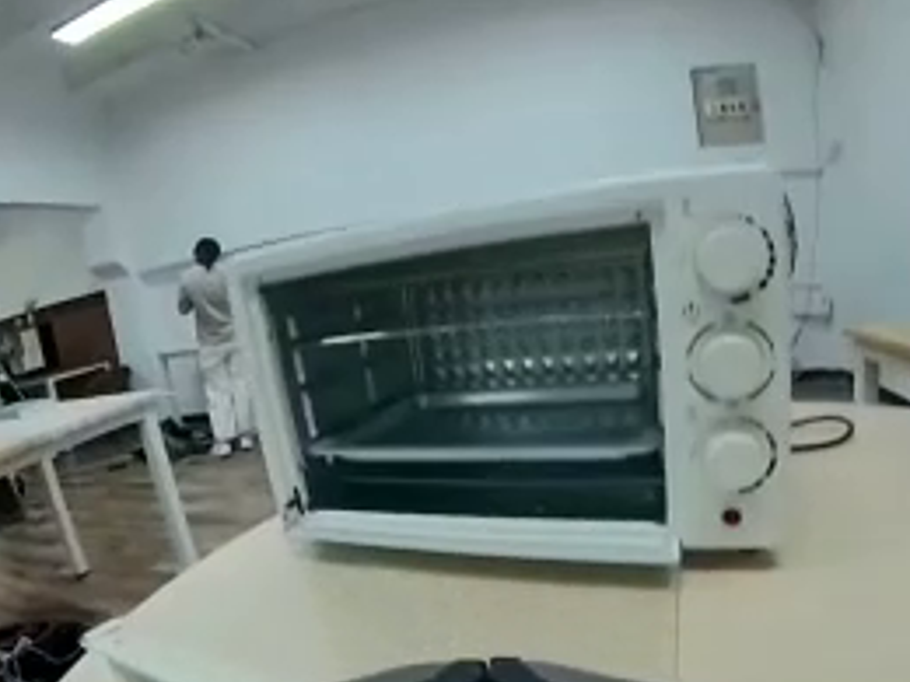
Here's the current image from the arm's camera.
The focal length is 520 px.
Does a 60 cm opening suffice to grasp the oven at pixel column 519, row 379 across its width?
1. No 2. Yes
2.
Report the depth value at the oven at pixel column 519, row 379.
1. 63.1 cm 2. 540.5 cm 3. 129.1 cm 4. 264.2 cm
1.
